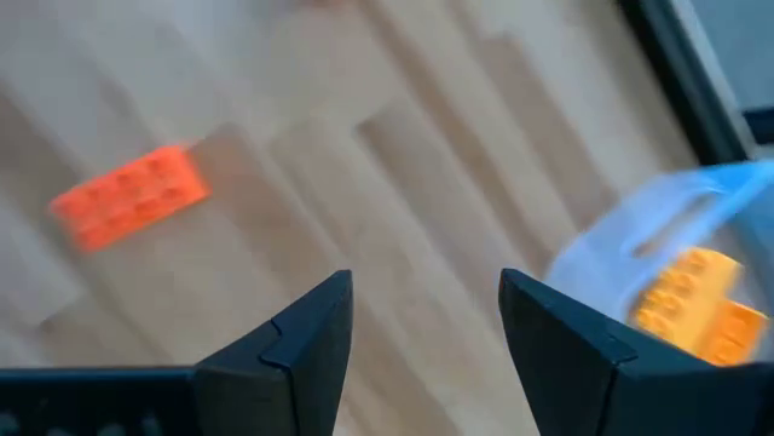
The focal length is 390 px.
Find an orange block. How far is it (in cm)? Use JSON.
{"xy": [127, 199], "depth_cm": 20.0}
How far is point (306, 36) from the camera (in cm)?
22.3
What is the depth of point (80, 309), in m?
0.22
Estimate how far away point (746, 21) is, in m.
0.26
